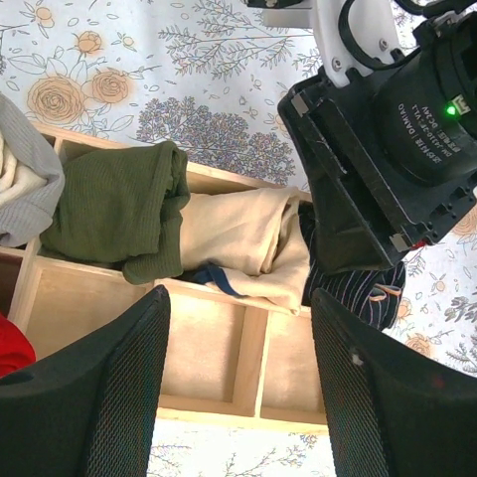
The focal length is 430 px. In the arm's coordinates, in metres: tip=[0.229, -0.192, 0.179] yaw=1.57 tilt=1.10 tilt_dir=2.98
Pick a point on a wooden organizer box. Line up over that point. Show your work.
Wooden organizer box: at (241, 377)
Where the gripper would land: (175, 315)
Error right in the image ≈ 0.047 m
Error up in the image ≈ -0.043 m
Image right, in the arm's axes = (cos(yaw), sin(yaw)) = (cos(1.57), sin(1.57)) = (0.001, 1.000)
Image up, in the arm's axes = (-sin(yaw), cos(yaw)) = (-1.000, 0.001)
Move = error right * image right + error up * image up = 0.047 * (0.001, 1.000) + (-0.043) * (-1.000, 0.001) = (0.043, 0.047) m
Target = tip + move = (0.229, -0.192) + (0.043, 0.047) = (0.272, -0.145) m
Length of the move = sqrt(0.043^2 + 0.047^2) = 0.064 m
Lined up before the move (within 0.02 m)? 0.064 >= 0.02, so no
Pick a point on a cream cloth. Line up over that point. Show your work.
Cream cloth: at (238, 233)
Where the gripper would land: (175, 315)
Error right in the image ≈ 0.029 m
Error up in the image ≈ 0.048 m
Image right, in the arm's axes = (cos(yaw), sin(yaw)) = (cos(1.57), sin(1.57)) = (0.001, 1.000)
Image up, in the arm's axes = (-sin(yaw), cos(yaw)) = (-1.000, 0.001)
Move = error right * image right + error up * image up = 0.029 * (0.001, 1.000) + 0.048 * (-1.000, 0.001) = (-0.048, 0.029) m
Target = tip + move = (0.229, -0.192) + (-0.048, 0.029) = (0.181, -0.163) m
Length of the move = sqrt((-0.048)^2 + 0.029^2) = 0.056 m
Lined up before the move (within 0.02 m)? 0.056 >= 0.02, so no
